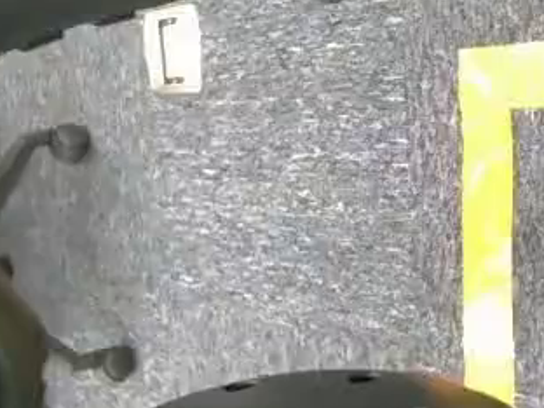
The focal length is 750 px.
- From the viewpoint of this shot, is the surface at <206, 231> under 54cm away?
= no
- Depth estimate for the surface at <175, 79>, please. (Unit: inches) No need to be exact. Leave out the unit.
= 39
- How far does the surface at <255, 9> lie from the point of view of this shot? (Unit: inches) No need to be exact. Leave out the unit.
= 34
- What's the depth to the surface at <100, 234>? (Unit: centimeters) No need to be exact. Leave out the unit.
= 114
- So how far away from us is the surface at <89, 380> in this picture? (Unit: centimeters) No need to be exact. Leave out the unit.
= 121
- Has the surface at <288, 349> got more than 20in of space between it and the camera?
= yes
